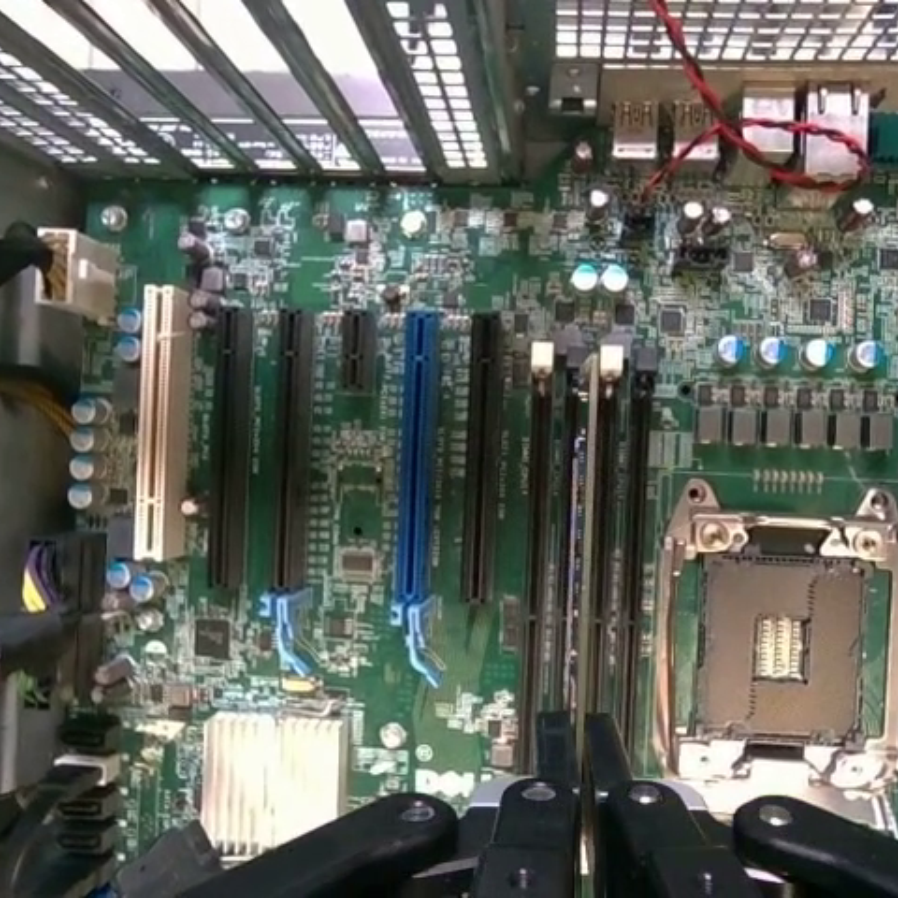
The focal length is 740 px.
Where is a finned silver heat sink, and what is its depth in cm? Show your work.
Location: (270, 777)
Edge pixels: (202, 782), (345, 782)
Apparent size = 345 - 202 = 143 px
Actual size ≈ 4.5 cm
Depth = focal length · actual size / apparent size = 740 · 4.5 / 143 = 23.3 cm
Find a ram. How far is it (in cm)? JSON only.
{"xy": [575, 562], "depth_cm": 23.3}
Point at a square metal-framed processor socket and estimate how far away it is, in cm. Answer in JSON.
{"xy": [781, 637], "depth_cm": 23.0}
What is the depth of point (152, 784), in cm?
24.3
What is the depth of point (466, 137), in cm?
20.3
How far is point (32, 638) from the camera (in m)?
0.180
